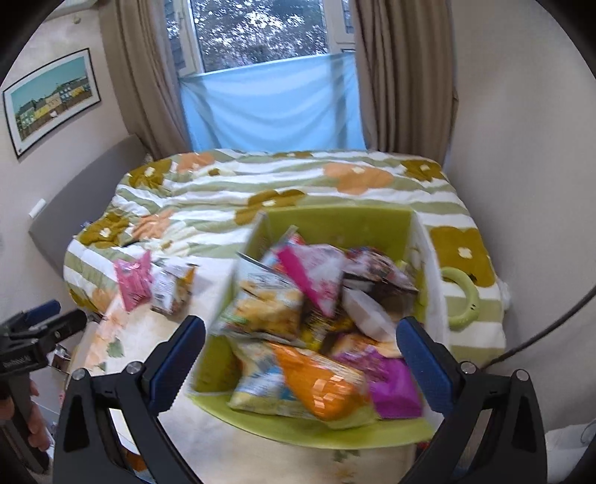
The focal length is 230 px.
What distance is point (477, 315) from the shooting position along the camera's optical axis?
1.450 ft

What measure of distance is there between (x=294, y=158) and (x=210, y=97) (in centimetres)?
80.4

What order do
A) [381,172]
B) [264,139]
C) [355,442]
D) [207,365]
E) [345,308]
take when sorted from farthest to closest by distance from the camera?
1. [264,139]
2. [381,172]
3. [345,308]
4. [207,365]
5. [355,442]

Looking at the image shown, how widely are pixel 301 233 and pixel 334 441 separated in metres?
0.30

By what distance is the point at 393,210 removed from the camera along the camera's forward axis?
0.32 meters

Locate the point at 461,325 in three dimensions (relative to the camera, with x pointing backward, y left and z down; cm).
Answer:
(-44.1, -40.8, 17.8)

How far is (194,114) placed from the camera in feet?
4.21

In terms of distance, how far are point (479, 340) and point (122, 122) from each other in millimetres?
2239

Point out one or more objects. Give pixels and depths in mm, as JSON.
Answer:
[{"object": "green box", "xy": [335, 227], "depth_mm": 359}, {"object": "orange bag", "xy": [320, 387], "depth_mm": 171}]

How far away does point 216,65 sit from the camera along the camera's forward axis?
103.8cm

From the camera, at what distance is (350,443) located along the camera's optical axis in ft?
0.46

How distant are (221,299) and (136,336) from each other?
272 mm

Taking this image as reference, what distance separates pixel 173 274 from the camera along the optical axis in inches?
14.70

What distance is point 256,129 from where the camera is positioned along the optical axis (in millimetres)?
1356

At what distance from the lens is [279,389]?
0.21 m

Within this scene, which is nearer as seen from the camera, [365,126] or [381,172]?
[381,172]

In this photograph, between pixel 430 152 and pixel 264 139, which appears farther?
pixel 264 139

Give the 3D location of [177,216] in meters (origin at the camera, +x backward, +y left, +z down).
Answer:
(-0.944, 0.552, -0.170)
